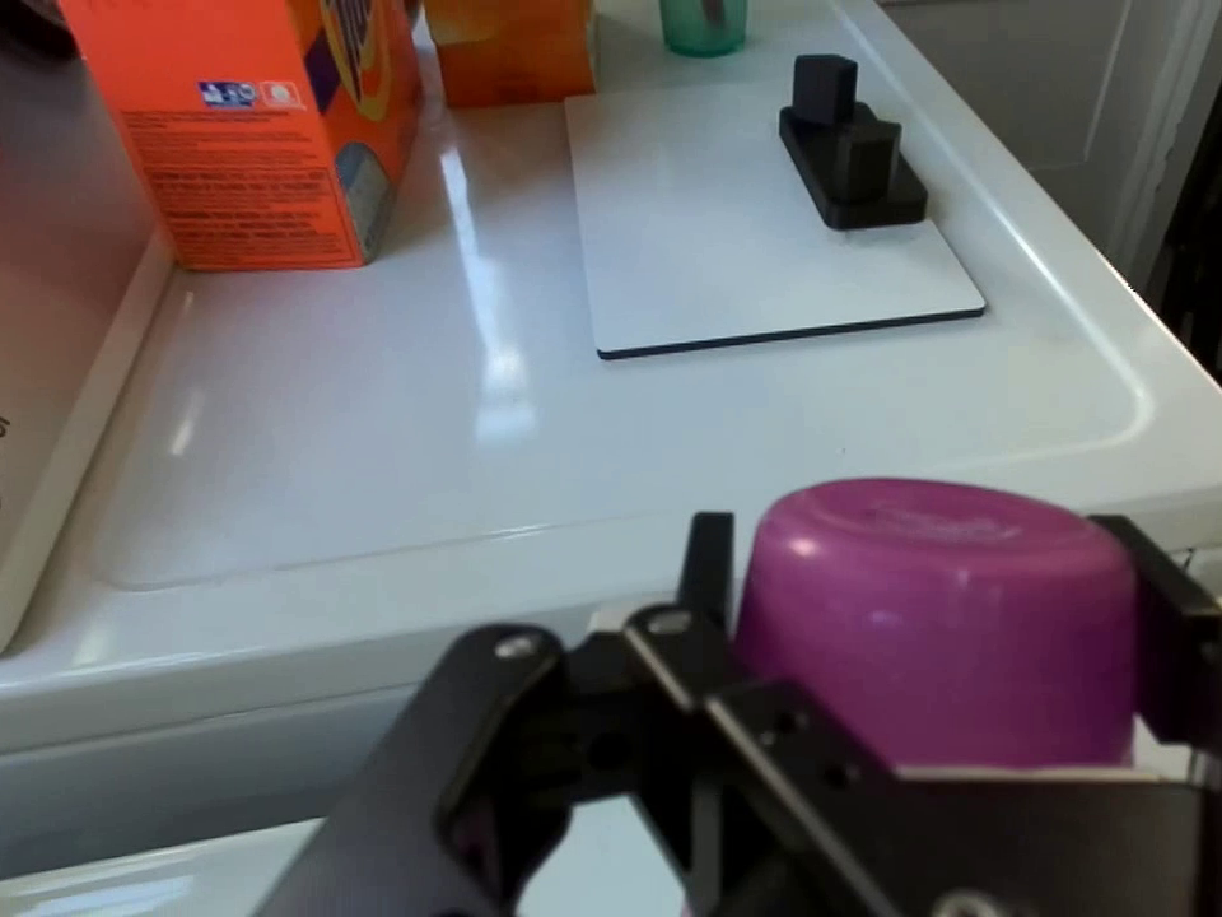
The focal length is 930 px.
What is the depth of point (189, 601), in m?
0.353
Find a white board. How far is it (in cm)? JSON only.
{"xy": [719, 265], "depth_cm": 50.7}
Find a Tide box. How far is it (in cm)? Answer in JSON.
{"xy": [511, 42], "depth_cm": 63.8}
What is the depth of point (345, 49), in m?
0.498
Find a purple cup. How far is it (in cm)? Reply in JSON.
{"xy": [941, 596], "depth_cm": 12.0}
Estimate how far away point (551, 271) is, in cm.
51.3
